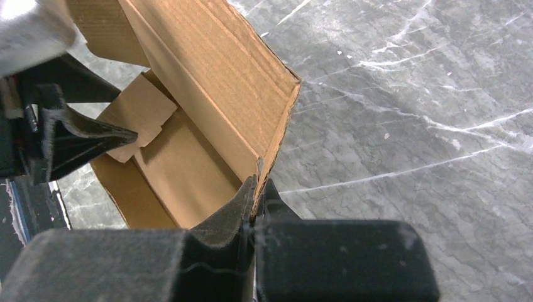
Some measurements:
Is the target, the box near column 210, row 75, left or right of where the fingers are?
left
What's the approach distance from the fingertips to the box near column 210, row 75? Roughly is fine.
0.03m
